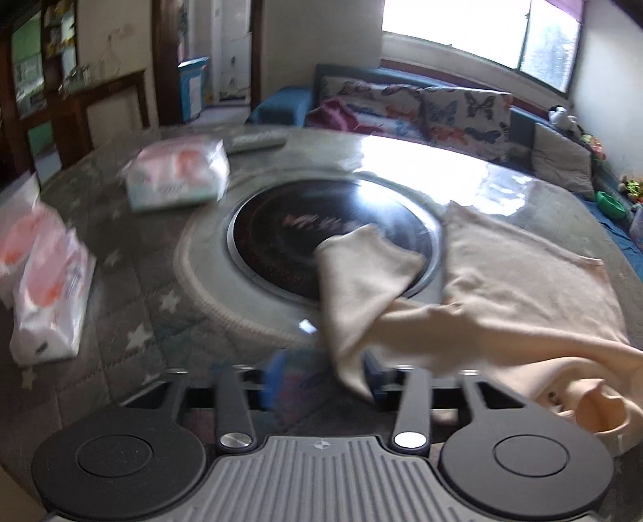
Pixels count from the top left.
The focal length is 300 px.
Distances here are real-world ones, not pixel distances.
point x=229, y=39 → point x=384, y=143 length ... 405 cm
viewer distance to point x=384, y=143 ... 53 cm
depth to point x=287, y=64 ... 157 cm
